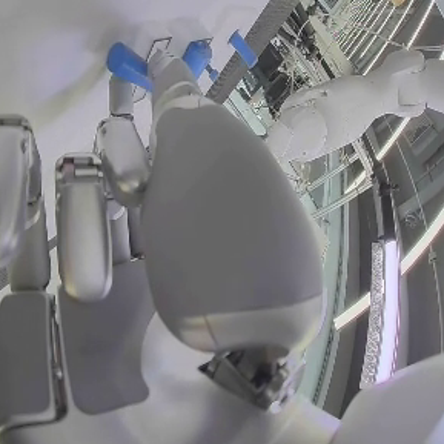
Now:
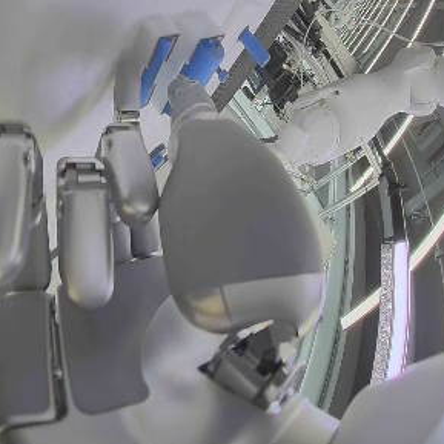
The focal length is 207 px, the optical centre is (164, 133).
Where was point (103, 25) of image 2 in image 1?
[106, 29]
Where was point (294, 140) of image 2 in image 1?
[281, 138]
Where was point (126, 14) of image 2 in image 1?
[125, 21]
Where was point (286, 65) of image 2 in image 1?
[282, 68]
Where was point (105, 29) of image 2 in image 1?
[107, 33]
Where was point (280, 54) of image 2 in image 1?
[276, 57]
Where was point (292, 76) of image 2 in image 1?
[288, 78]
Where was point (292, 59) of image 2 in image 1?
[288, 62]
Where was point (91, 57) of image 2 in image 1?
[95, 56]
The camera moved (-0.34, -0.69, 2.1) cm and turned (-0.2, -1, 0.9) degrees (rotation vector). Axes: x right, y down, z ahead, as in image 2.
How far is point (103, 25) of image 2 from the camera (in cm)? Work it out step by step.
Same point in image 1: (106, 29)
Lens distortion: too large to triangulate
Estimated depth ~ 8.8 cm
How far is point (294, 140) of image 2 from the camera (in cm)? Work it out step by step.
Same point in image 1: (281, 138)
Lens distortion: too large to triangulate
Estimated depth ~ 30.7 cm
